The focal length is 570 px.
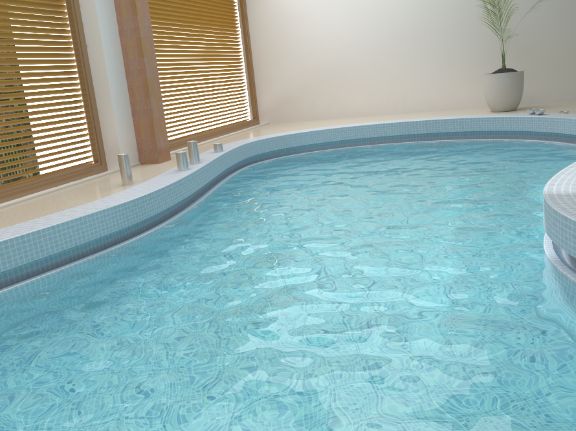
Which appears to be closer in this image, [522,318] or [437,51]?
[522,318]

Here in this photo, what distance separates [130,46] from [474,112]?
5.93m

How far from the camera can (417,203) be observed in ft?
16.4

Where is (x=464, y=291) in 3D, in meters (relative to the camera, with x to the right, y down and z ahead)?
(0.93, 0.40, 3.03)

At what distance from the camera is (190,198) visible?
607cm

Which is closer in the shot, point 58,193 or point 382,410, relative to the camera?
point 382,410

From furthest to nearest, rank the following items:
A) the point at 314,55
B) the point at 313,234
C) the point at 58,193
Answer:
the point at 314,55 → the point at 58,193 → the point at 313,234

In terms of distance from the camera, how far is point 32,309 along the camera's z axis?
11.3 ft

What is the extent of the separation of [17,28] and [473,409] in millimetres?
6129

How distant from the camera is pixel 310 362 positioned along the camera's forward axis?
8.11ft

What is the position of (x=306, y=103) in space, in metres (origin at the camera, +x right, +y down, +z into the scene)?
(0.38, -2.31, 11.71)

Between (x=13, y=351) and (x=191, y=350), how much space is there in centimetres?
94

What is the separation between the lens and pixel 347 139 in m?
9.00

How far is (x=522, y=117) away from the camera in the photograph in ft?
25.9

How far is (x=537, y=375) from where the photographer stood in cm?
219

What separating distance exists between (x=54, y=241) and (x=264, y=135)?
596cm

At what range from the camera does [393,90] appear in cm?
1111

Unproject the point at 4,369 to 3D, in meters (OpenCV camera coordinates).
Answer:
(-1.32, 0.72, 2.71)

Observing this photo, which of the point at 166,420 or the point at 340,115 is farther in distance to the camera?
the point at 340,115

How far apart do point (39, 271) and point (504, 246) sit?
3206 mm

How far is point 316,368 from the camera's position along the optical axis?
2.41 m

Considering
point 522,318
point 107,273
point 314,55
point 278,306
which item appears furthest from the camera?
point 314,55

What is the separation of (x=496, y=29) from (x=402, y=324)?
907cm
